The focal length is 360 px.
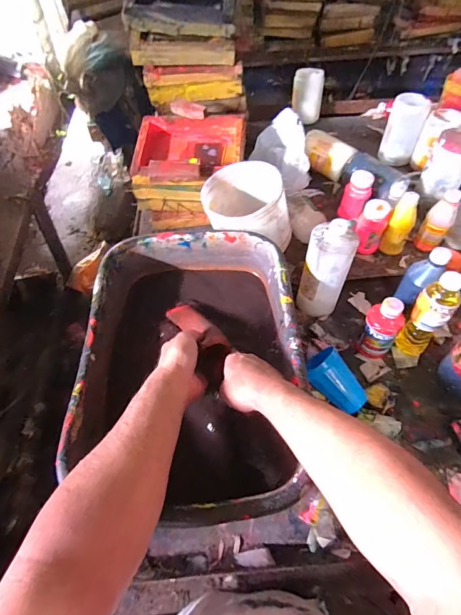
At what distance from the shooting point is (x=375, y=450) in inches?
13.27

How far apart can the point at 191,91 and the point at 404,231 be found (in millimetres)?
636

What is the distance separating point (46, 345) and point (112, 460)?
153.6cm

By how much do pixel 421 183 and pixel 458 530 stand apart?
34.19 inches

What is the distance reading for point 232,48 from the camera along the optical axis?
0.874m

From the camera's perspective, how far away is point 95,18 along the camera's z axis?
134.5 cm

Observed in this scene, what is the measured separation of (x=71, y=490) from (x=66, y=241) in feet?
6.451

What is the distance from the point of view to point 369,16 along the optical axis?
142.0cm

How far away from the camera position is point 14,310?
1.569 m

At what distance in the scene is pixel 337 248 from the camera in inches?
23.71

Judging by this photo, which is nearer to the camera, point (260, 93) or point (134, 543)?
point (134, 543)

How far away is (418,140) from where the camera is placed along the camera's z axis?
100.2cm

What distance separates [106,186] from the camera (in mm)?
1968

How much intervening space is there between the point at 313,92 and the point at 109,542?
128.0 cm

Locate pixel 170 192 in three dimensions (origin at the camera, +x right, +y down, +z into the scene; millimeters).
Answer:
(-140, -266, 842)

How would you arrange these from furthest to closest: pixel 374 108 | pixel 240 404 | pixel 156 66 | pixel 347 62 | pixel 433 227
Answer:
pixel 347 62, pixel 374 108, pixel 156 66, pixel 433 227, pixel 240 404

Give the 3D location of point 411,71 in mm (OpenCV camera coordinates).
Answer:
(778, -1015, 1561)

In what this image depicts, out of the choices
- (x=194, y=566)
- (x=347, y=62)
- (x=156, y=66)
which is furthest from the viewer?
(x=347, y=62)

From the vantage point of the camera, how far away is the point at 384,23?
1.428 metres

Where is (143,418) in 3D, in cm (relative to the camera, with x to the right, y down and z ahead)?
(-10.1, 12.9, 42.3)

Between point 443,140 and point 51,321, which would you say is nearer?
point 443,140

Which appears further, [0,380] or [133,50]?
[0,380]

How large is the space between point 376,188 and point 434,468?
606 mm
